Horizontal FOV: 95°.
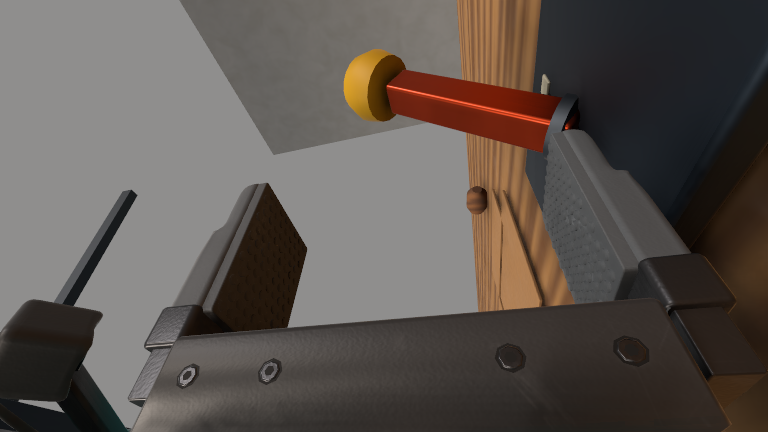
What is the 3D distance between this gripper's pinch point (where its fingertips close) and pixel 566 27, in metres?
0.09

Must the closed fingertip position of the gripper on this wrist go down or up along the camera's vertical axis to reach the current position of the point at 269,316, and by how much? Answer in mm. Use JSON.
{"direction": "down", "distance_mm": 38}

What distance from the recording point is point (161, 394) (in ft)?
0.23

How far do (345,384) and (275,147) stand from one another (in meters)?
8.63

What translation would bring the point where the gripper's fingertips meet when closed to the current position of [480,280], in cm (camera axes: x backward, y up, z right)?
(-82.0, -17.8, 24.9)

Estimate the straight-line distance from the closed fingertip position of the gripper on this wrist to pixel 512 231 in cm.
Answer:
26.2

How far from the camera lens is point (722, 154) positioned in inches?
3.12

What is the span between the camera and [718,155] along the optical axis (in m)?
0.08

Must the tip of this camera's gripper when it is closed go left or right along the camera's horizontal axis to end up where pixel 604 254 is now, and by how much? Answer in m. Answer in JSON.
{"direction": "right", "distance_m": 0.040}

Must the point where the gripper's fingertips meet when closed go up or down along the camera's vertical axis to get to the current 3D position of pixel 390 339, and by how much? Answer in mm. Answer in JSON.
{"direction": "down", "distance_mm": 28}

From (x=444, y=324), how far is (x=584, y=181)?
0.06 meters

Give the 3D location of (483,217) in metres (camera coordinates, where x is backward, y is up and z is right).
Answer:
(-0.639, -0.003, 0.178)

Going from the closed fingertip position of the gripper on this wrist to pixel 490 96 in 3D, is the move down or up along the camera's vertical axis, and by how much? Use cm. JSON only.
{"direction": "up", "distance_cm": 4.8}

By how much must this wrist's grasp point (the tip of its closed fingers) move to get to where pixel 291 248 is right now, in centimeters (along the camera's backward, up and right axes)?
(-0.6, -1.8, -4.4)

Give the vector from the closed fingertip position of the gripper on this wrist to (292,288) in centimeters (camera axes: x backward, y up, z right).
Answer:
(-0.2, -3.3, -4.3)

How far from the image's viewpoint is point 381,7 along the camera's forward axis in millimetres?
5992

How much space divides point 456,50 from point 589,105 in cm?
723.1

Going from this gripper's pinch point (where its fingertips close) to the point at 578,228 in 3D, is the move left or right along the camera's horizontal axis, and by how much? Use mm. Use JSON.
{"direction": "right", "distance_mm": 42}

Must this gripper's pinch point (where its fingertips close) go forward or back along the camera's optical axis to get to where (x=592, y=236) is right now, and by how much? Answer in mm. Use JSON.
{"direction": "back", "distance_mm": 45}

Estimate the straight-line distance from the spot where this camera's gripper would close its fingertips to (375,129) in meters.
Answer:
7.97
